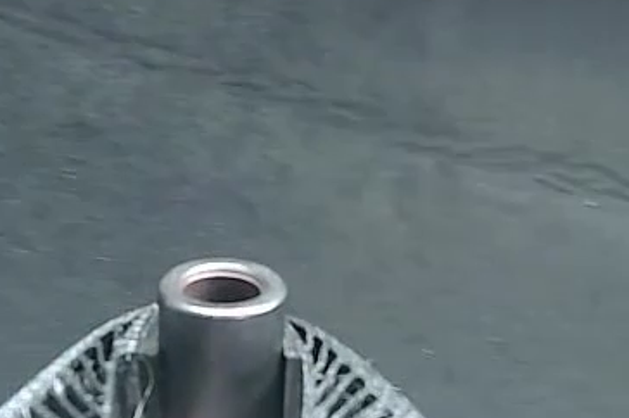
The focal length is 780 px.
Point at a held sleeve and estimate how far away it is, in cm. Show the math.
Position in the image: (222, 405)
Opposite edges: (153, 388), (285, 392)
Apparent size = √((285 − 153)² + (392 − 388)²) = 132 px
Actual size ≈ 2.1 cm
Depth = focal length × actual size ÷ apparent size = 780 × 2.1 ÷ 132 = 12.4 cm
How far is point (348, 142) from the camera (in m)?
0.331
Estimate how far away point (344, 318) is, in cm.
31.3
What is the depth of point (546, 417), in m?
0.321
